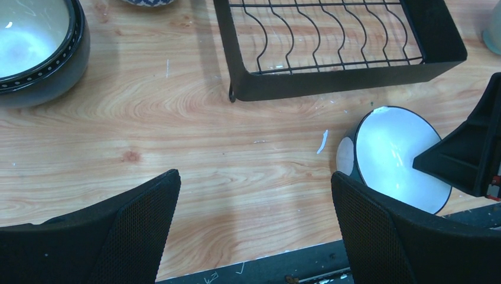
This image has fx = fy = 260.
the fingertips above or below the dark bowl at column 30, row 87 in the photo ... Below.
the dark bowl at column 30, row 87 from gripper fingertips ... 0.176 m.
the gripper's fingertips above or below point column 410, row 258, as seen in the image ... Above.
